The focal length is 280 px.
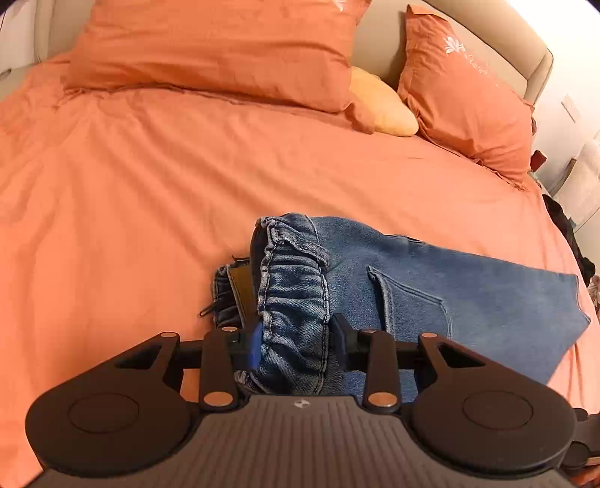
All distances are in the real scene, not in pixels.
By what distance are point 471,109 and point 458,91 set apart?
0.069m

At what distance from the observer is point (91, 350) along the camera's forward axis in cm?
18.1

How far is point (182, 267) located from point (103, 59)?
503 millimetres

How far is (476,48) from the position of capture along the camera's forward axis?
717 millimetres

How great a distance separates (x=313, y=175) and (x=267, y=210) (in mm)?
116

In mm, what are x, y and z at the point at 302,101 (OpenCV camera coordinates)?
(-5, -305, 518)

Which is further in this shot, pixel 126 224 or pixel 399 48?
pixel 399 48

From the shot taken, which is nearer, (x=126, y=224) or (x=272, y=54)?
(x=126, y=224)

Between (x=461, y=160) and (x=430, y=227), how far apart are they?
0.419m

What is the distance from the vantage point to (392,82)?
73.6 cm

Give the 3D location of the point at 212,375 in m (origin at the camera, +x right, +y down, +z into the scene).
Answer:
(-0.026, 0.035, 0.069)

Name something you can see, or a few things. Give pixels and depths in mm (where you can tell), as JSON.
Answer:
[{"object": "orange bedcover", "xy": [149, 207], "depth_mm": 290}, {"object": "yellow cushion", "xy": [382, 105], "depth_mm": 609}, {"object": "beige headboard", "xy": [487, 29]}]

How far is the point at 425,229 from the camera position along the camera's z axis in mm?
438

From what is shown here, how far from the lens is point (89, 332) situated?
0.188m

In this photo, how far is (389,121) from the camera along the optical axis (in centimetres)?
60.6

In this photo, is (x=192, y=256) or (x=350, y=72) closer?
(x=192, y=256)

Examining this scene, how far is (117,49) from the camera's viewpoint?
0.354 meters

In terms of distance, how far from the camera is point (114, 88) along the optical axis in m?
0.404
